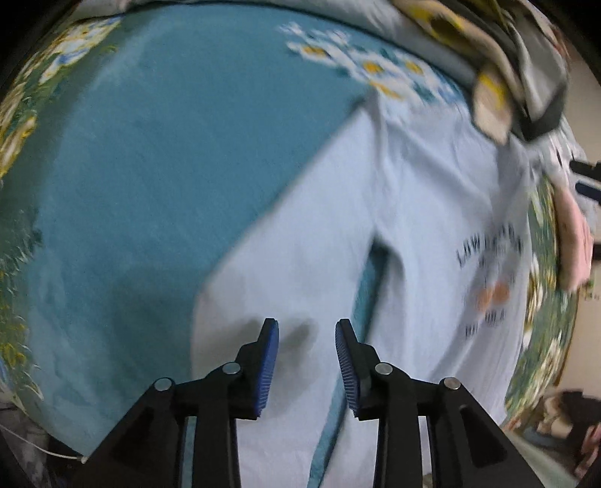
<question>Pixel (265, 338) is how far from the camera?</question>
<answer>9.8 cm</answer>
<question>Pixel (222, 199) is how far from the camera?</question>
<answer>14.7 cm</answer>
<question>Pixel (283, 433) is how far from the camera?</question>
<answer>14.9 cm</answer>
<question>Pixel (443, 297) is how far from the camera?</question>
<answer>18.5 cm</answer>
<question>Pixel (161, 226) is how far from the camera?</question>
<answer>13.6 cm</answer>
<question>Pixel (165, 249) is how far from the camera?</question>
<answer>13.7 cm</answer>
